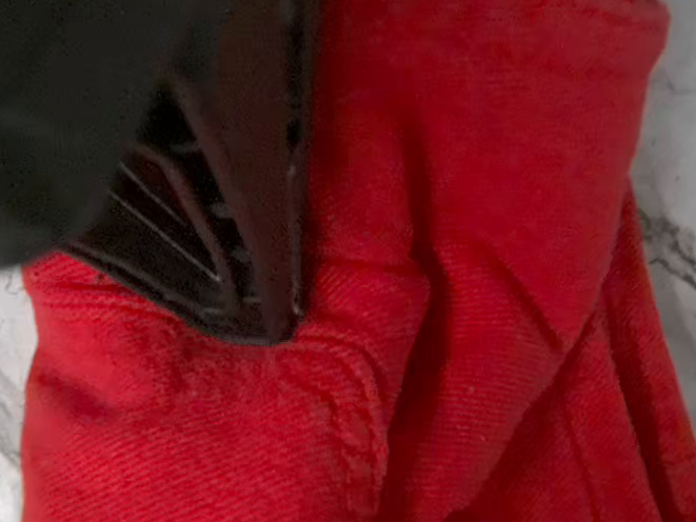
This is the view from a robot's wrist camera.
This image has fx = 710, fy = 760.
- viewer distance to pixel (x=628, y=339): 16.5 centimetres
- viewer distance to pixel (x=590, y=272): 14.2 centimetres
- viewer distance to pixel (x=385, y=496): 13.1 centimetres
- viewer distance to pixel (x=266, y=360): 11.6 centimetres
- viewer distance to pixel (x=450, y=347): 13.3 centimetres
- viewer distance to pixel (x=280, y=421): 11.3 centimetres
